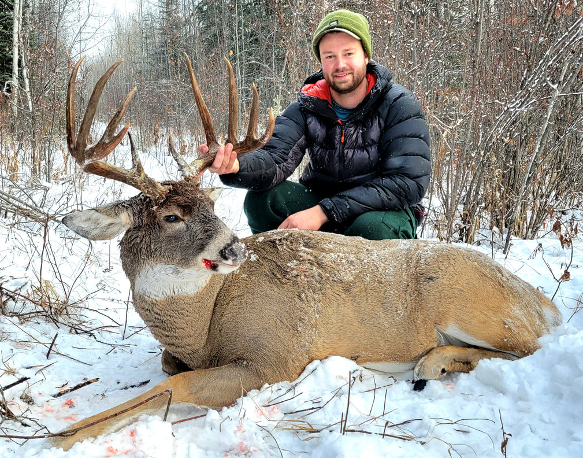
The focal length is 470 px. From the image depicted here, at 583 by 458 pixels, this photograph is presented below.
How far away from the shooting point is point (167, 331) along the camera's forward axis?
108 inches

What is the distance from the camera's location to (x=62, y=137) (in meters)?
11.1

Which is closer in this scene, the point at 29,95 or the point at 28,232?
the point at 28,232

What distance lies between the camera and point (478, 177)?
215 inches

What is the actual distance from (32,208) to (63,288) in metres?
0.76

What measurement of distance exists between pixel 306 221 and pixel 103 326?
1.77 m

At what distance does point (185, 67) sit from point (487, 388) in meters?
18.5

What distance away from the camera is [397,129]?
3.93 metres

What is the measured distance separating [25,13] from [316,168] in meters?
10.3

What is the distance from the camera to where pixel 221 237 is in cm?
261

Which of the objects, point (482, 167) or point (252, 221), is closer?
point (252, 221)

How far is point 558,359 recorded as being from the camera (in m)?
2.43

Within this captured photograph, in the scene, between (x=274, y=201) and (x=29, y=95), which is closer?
(x=274, y=201)

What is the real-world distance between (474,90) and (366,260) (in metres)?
3.46

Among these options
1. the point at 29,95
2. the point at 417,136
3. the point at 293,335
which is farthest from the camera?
the point at 29,95

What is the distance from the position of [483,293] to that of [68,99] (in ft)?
8.64

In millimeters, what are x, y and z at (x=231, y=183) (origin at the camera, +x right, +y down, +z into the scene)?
(-478, -368, 3752)

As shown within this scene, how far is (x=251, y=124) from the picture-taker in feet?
9.73

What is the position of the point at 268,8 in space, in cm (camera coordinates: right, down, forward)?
(-69, -655, 1390)

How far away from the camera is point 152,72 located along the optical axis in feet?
79.5

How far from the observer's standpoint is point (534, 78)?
4.96 meters

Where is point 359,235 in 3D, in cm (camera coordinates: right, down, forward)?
(55, 5, 378)

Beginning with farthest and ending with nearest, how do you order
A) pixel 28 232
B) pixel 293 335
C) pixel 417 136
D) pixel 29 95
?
pixel 29 95 → pixel 28 232 → pixel 417 136 → pixel 293 335
